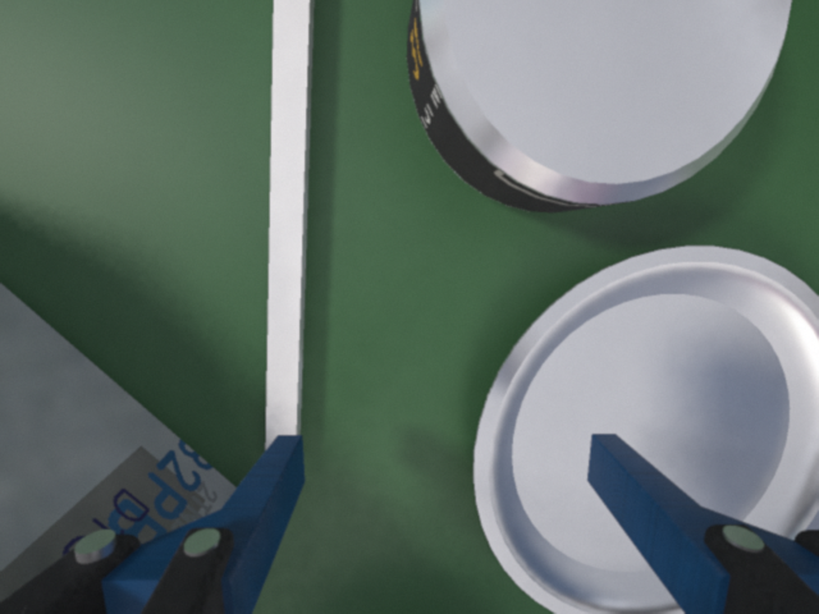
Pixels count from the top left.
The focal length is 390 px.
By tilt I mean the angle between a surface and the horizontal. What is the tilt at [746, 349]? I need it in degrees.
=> 0
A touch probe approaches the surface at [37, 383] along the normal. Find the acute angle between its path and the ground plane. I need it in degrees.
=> 0
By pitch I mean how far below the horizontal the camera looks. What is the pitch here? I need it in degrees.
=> 79
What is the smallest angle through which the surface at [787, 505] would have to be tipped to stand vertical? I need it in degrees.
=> 57
